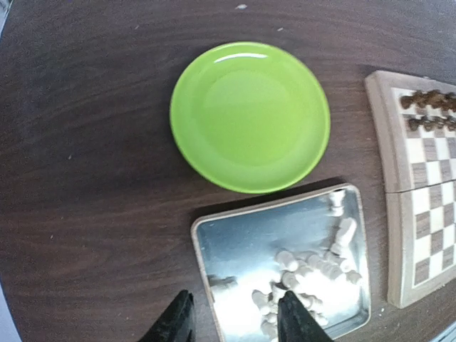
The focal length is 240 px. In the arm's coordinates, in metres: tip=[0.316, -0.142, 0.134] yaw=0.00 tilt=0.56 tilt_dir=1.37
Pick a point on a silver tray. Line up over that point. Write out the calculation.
Silver tray: at (236, 242)
Going straight down, the gripper lands at: (220, 251)
Offset right in the image ≈ 0.016 m
Offset up in the image ≈ 0.008 m
Image right, in the arm's axes = (cos(yaw), sin(yaw)) = (cos(0.00), sin(0.00)) = (1.000, 0.000)
Image up, in the arm's axes = (-sin(yaw), cos(yaw)) = (0.000, 1.000)
Move = offset right × image right + offset up × image up = 0.016 × (1.000, 0.000) + 0.008 × (0.000, 1.000) = (0.016, 0.008) m
New position = tip + move = (0.316, -0.142) + (0.016, 0.008) = (0.332, -0.134) m
Length of the move = √(0.016² + 0.008²) = 0.018 m
Lined up before moving (within 0.02 m)? 0.018 < 0.02, so yes
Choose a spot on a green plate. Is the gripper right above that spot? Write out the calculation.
Green plate: at (251, 110)
Going straight down, the gripper lands at: (220, 251)
Offset right in the image ≈ 0.028 m
Offset up in the image ≈ 0.134 m
Image right, in the arm's axes = (cos(yaw), sin(yaw)) = (cos(0.00), sin(0.00)) = (1.000, 0.000)
Image up, in the arm's axes = (-sin(yaw), cos(yaw)) = (0.000, 1.000)
Move = offset right × image right + offset up × image up = 0.028 × (1.000, 0.000) + 0.134 × (0.000, 1.000) = (0.028, 0.134) m
New position = tip + move = (0.316, -0.142) + (0.028, 0.134) = (0.344, -0.008) m
Length of the move = √(0.028² + 0.134²) = 0.137 m
Lined up (within 0.02 m)? 0.137 ≥ 0.02, so no
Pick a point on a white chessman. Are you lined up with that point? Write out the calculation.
White chessman: at (347, 227)
Going straight down, the gripper lands at: (220, 251)
Offset right in the image ≈ 0.124 m
Offset up in the image ≈ 0.019 m
Image right, in the arm's axes = (cos(yaw), sin(yaw)) = (cos(0.00), sin(0.00)) = (1.000, 0.000)
Image up, in the arm's axes = (-sin(yaw), cos(yaw)) = (0.000, 1.000)
Move = offset right × image right + offset up × image up = 0.124 × (1.000, 0.000) + 0.019 × (0.000, 1.000) = (0.124, 0.019) m
New position = tip + move = (0.316, -0.142) + (0.124, 0.019) = (0.440, -0.123) m
Length of the move = √(0.124² + 0.019²) = 0.125 m
Lined up (within 0.02 m)? 0.125 ≥ 0.02, so no
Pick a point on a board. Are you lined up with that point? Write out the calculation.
Board: at (418, 158)
Going straight down, the gripper lands at: (220, 251)
Offset right in the image ≈ 0.227 m
Offset up in the image ≈ 0.092 m
Image right, in the arm's axes = (cos(yaw), sin(yaw)) = (cos(0.00), sin(0.00)) = (1.000, 0.000)
Image up, in the arm's axes = (-sin(yaw), cos(yaw)) = (0.000, 1.000)
Move = offset right × image right + offset up × image up = 0.227 × (1.000, 0.000) + 0.092 × (0.000, 1.000) = (0.227, 0.092) m
New position = tip + move = (0.316, -0.142) + (0.227, 0.092) = (0.543, -0.050) m
Length of the move = √(0.227² + 0.092²) = 0.245 m
Lined up (within 0.02 m)? 0.245 ≥ 0.02, so no
